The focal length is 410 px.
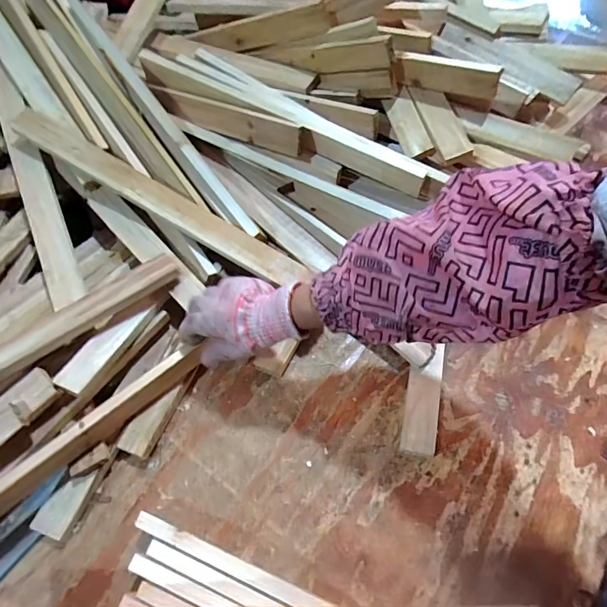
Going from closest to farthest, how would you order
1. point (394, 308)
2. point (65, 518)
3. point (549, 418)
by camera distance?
1. point (394, 308)
2. point (65, 518)
3. point (549, 418)

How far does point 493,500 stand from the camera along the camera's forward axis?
0.464 m

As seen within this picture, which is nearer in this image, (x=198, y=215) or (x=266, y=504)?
(x=266, y=504)

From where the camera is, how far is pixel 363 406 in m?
0.526

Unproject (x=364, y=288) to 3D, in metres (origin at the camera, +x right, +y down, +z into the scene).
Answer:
(0.054, -0.013, 0.365)

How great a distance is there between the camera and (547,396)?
0.524 meters

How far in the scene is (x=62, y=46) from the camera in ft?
2.100

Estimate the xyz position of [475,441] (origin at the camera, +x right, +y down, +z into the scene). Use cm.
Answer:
(20.9, 16.8, 49.6)

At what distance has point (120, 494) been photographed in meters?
0.478

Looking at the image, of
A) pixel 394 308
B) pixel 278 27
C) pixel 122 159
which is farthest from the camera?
pixel 278 27

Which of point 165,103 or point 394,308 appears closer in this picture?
point 394,308

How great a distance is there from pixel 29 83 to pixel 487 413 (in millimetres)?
812

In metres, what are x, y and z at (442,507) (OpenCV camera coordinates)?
(0.158, 0.231, 0.463)

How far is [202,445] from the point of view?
50.4 cm

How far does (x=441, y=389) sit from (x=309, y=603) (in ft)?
0.915

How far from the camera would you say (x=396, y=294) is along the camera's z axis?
35.1cm

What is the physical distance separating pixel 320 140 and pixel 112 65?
347 mm

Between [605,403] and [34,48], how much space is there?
971mm

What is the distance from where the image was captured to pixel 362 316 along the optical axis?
1.234 feet

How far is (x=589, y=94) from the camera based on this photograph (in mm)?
692

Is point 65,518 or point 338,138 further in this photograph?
point 338,138

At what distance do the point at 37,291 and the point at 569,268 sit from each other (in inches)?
23.75

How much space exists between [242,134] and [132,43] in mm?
334
